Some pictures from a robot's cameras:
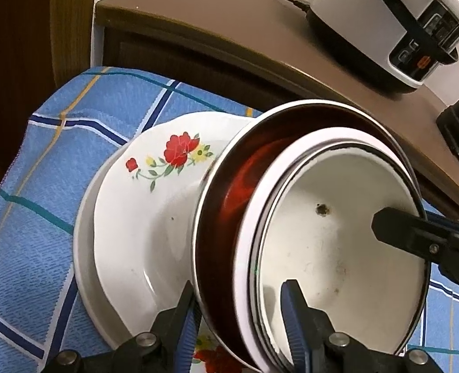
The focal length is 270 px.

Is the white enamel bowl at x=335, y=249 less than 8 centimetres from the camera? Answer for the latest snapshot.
no
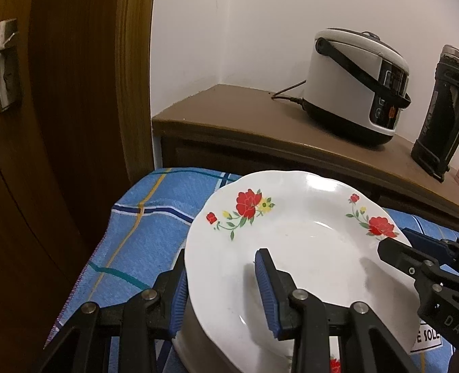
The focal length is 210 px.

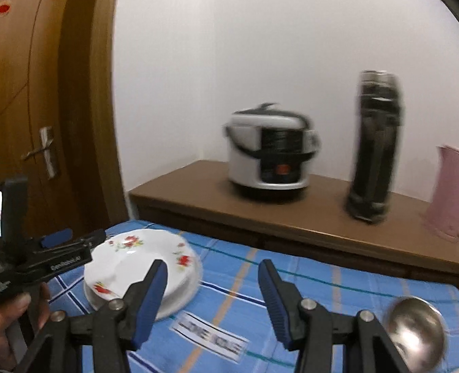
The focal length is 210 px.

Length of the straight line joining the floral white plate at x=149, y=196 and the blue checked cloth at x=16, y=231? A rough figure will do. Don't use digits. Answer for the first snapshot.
nine centimetres
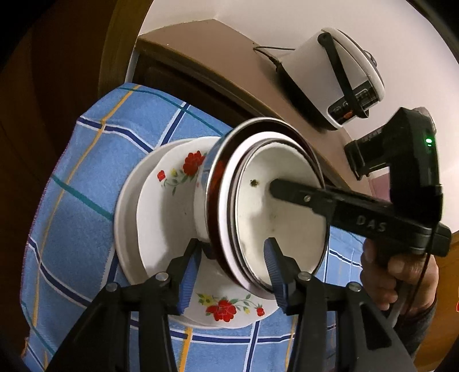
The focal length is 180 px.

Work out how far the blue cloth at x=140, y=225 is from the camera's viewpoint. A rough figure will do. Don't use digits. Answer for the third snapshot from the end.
eighteen centimetres
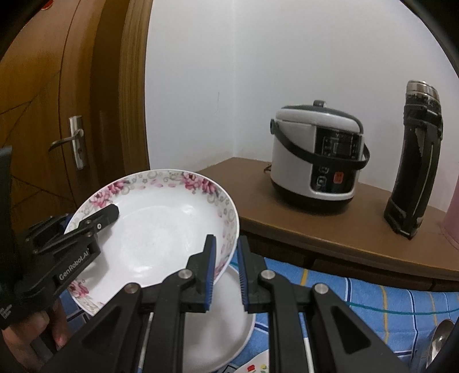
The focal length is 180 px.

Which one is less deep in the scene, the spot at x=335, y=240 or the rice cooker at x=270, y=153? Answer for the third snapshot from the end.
the spot at x=335, y=240
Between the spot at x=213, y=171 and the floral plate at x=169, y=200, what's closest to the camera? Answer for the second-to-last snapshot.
the spot at x=213, y=171
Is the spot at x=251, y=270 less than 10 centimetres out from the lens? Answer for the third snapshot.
no
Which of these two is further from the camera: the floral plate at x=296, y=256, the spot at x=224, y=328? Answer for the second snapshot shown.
the floral plate at x=296, y=256
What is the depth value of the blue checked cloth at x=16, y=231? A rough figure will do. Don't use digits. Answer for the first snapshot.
thirteen centimetres
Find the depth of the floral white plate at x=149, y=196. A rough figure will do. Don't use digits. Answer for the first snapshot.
sixteen centimetres
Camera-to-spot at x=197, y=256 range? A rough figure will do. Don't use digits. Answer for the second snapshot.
ten centimetres
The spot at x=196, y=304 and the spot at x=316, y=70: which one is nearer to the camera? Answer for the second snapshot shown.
the spot at x=196, y=304
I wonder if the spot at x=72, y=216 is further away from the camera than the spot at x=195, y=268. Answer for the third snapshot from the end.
yes
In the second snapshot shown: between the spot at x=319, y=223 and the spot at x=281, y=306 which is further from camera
the spot at x=319, y=223
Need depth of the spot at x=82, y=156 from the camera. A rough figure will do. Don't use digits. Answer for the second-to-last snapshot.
twelve centimetres
